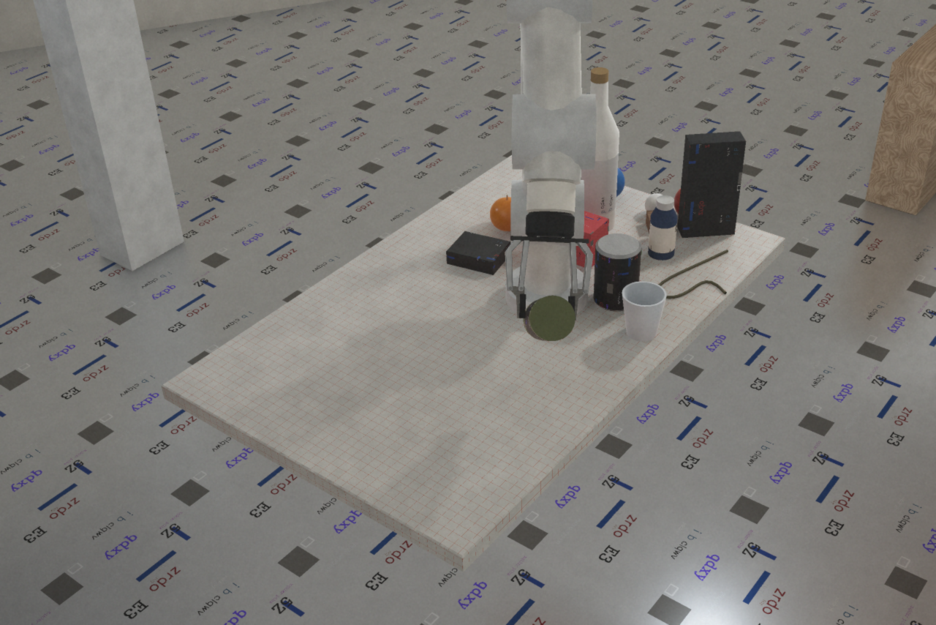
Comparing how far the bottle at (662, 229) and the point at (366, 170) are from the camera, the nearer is the bottle at (662, 229).
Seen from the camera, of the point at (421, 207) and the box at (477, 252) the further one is the point at (421, 207).
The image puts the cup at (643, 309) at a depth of one hundred seventy-five centimetres.
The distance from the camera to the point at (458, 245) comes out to two hundred centimetres.
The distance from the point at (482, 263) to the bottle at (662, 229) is thirty-two centimetres.
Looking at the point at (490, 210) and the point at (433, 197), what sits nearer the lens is the point at (490, 210).
